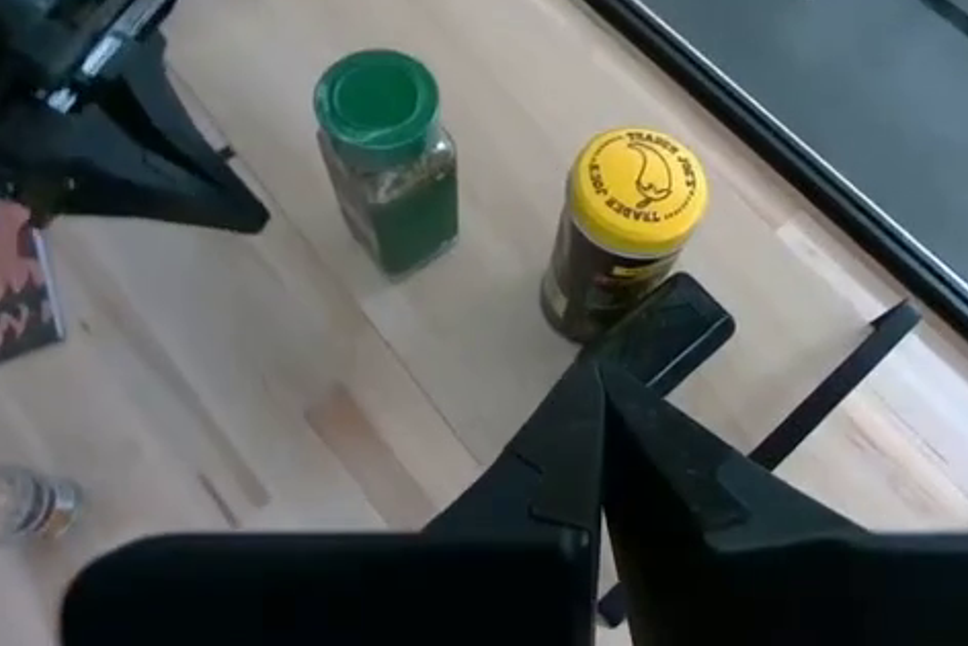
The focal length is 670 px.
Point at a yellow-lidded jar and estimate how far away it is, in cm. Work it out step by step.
Location: (628, 234)
Edge pixels: (559, 222), (680, 252)
Apparent size = sqrt((680 - 559)**2 + (252 - 222)**2) = 125 px
Physical size ~ 4.4 cm
Distance = focal length * physical size / apparent size = 670 * 4.4 / 125 = 23.6 cm
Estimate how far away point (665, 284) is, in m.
0.252
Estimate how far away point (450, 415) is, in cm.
30.0
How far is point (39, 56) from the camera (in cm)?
20.6
